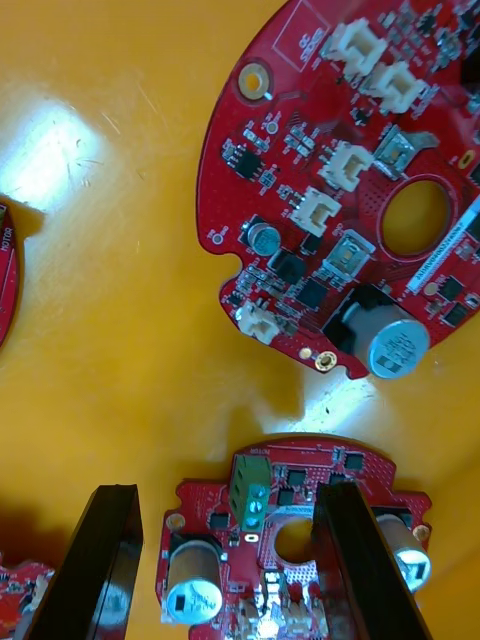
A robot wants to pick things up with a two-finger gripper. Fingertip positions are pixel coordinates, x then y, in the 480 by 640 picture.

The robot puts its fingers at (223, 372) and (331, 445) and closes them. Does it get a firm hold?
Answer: No

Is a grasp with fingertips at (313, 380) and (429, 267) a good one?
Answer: Yes

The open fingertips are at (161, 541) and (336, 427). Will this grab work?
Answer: No

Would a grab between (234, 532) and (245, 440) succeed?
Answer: No

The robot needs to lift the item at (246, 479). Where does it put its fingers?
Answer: [[198, 484], [290, 488]]

